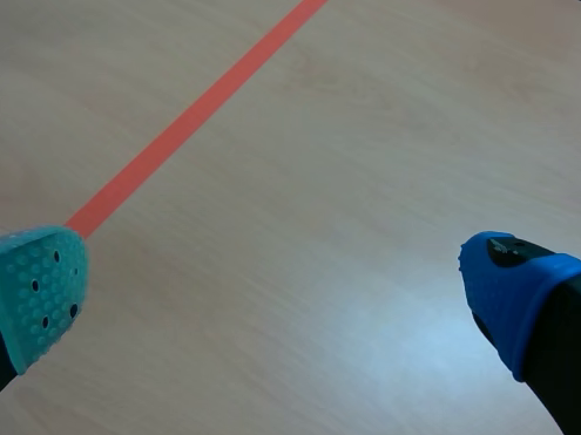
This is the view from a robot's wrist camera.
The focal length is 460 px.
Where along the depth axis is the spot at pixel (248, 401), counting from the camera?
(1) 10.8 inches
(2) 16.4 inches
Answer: (1)
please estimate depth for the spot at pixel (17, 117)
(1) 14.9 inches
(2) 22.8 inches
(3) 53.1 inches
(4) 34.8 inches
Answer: (1)
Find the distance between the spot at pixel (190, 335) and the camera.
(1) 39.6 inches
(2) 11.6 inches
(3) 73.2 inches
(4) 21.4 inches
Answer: (2)
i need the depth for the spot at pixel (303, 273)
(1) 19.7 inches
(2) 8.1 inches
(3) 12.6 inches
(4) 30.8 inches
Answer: (3)
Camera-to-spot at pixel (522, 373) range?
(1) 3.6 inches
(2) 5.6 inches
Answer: (1)
